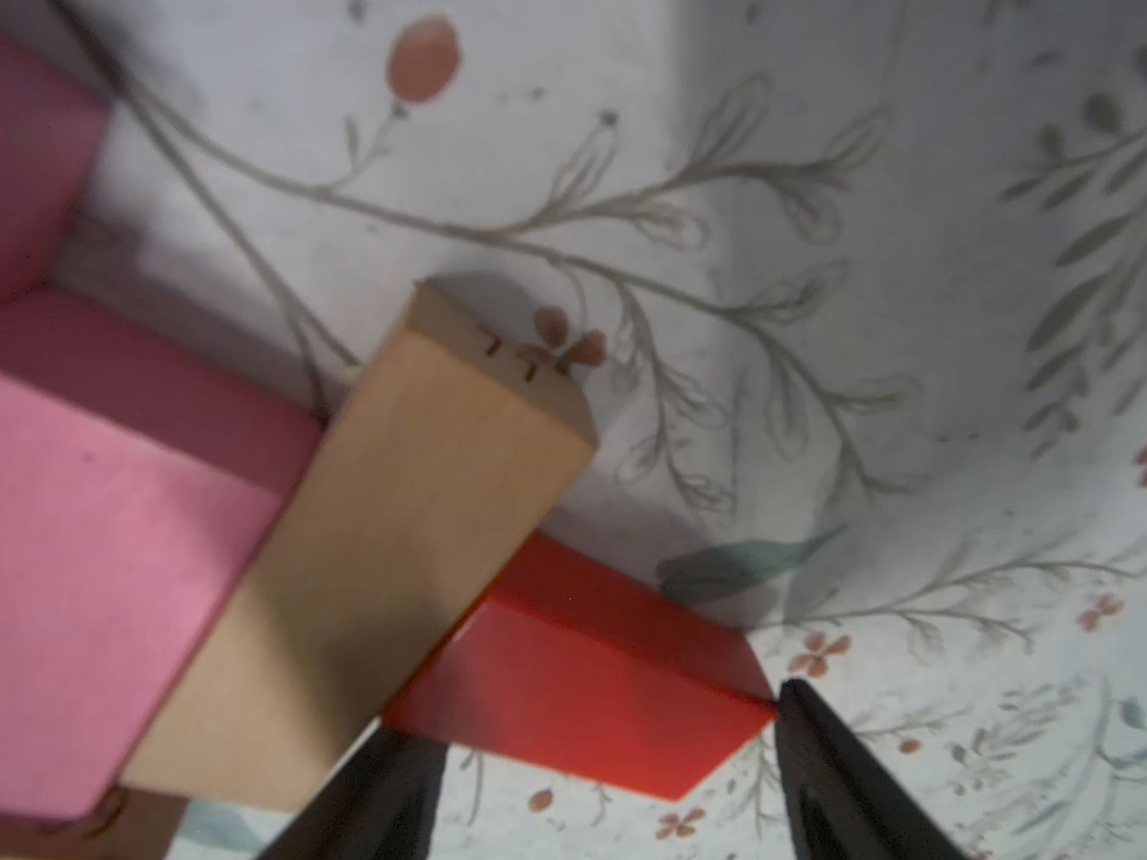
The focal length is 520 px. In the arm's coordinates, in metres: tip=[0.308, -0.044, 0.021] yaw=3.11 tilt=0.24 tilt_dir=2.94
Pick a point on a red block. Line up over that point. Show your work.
Red block: at (587, 693)
Where the gripper would land: (607, 704)
Offset right in the image ≈ -0.006 m
Offset up in the image ≈ 0.019 m
Image right, in the arm's axes = (cos(yaw), sin(yaw)) = (cos(3.11), sin(3.11)) = (-1.000, 0.032)
Image up, in the arm's axes = (-sin(yaw), cos(yaw)) = (-0.032, -1.000)
Move = offset right · image right + offset up · image up = -0.006 · (-1.000, 0.032) + 0.019 · (-0.032, -1.000) = (0.005, -0.019) m
Target = tip + move = (0.308, -0.044) + (0.005, -0.019) = (0.313, -0.063) m
Length of the move = √(0.005² + (-0.019)²) = 0.01965 m
Lined up before the move (within 0.02 m)? 0.01965 < 0.02, so yes
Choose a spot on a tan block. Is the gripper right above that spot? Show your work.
Tan block: at (409, 523)
Where the gripper would land: (607, 704)
Offset right in the image ≈ -0.025 m
Offset up in the image ≈ 0.051 m
Image right, in the arm's axes = (cos(yaw), sin(yaw)) = (cos(3.11), sin(3.11)) = (-1.000, 0.032)
Image up, in the arm's axes = (-sin(yaw), cos(yaw)) = (-0.032, -1.000)
Move = offset right · image right + offset up · image up = -0.025 · (-1.000, 0.032) + 0.051 · (-0.032, -1.000) = (0.023, -0.052) m
Target = tip + move = (0.308, -0.044) + (0.023, -0.052) = (0.331, -0.096) m
Length of the move = √(0.023² + (-0.052)²) = 0.057 m
Lined up (within 0.02 m)? 0.057 ≥ 0.02, so no
